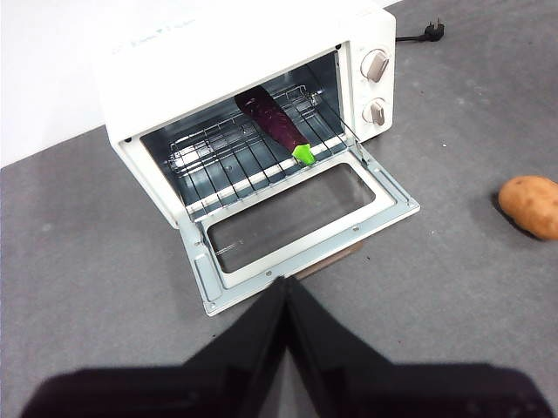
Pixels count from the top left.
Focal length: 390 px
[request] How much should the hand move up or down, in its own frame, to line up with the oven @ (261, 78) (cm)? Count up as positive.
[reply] 5.3
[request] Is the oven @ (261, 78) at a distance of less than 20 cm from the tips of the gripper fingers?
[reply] No
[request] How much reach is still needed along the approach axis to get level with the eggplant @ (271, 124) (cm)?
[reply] 43.8
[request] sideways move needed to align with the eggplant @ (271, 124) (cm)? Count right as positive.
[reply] -2.1
